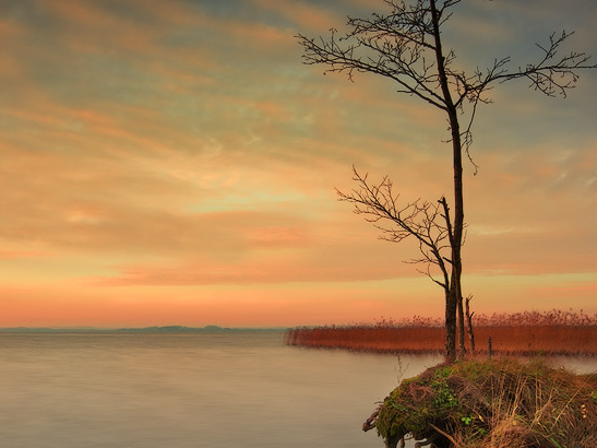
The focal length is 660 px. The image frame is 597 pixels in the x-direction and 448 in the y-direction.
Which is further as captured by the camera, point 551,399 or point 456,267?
point 456,267

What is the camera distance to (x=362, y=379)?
2424 centimetres

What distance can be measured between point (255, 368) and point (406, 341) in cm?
859

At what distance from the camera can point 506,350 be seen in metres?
25.6

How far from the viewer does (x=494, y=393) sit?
6144 mm

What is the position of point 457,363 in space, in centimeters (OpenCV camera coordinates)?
(173, 153, 694)

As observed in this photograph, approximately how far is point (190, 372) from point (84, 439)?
1790 cm

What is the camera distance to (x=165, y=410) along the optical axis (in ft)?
52.5

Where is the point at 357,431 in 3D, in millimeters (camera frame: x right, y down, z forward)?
(1190, 4156, 12683)

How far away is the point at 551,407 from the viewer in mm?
5855

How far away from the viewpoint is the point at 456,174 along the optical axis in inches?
431

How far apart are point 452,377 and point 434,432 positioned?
622 mm

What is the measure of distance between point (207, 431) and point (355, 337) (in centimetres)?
2722

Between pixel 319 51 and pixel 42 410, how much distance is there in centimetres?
1089

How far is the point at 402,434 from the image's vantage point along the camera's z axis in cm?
618

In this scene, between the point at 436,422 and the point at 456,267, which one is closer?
the point at 436,422

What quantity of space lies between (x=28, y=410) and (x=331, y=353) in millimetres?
27800

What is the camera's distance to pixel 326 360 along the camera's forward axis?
3513cm

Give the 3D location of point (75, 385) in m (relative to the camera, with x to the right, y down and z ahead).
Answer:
(-7.63, 5.62, 22.43)

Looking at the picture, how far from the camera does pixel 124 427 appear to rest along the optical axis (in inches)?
522
